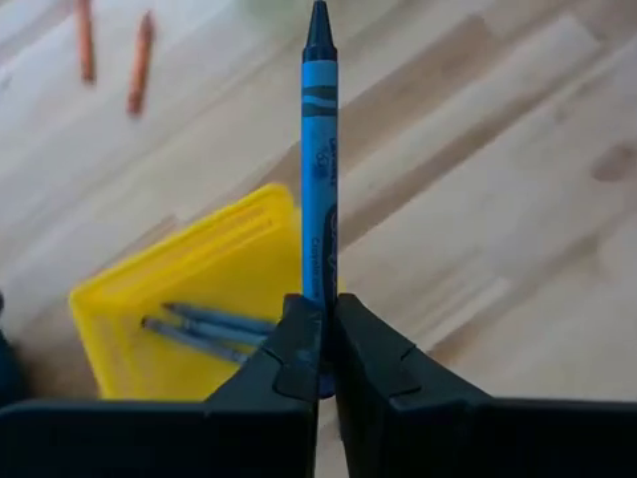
**Depth reading at the blue crayon near (319, 159)? Answer in a sentence.**
The blue crayon near (319, 159) lies at roughly 97mm from the camera.

**the depth at the yellow basket near (191, 284)? Answer in a sentence.**
The estimated depth of the yellow basket near (191, 284) from the camera is 307mm.

**Find the real distance, not the image one, between the yellow basket near (191, 284) and pixel (251, 296). Answer in a sentence.**
The yellow basket near (191, 284) and pixel (251, 296) sit about 45mm from each other.

**Depth of pixel (35, 230) from the viewer? Answer in a sentence.**
Pixel (35, 230) is at a depth of 326mm.

**Depth-wise, pixel (193, 21) or pixel (251, 296): which comes first? Answer in a sentence.**
From the camera's viewpoint, the closer of pixel (193, 21) and pixel (251, 296) is pixel (251, 296).

**What distance separates pixel (236, 57) from the camera? Answer in a sentence.**
The camera's distance to pixel (236, 57) comes out to 343mm.

